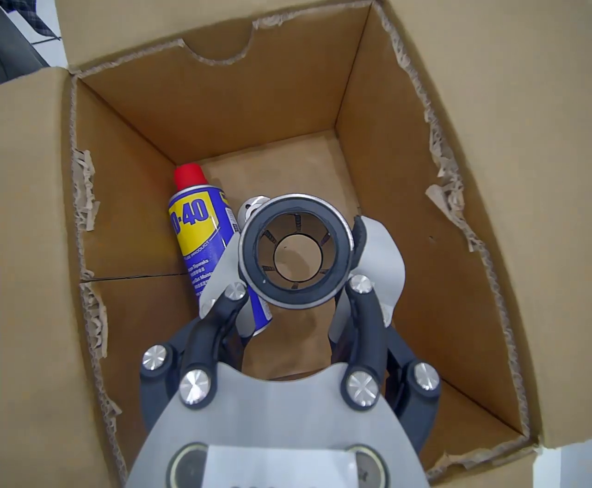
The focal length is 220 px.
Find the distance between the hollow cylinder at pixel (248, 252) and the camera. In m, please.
0.101 metres
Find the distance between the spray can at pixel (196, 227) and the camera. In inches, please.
8.3 inches
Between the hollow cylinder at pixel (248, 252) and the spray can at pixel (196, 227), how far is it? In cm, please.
13.1 centimetres
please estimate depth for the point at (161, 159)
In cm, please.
24.9 centimetres
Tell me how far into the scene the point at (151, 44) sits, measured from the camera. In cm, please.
14.2 centimetres
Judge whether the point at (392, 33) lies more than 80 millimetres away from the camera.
yes
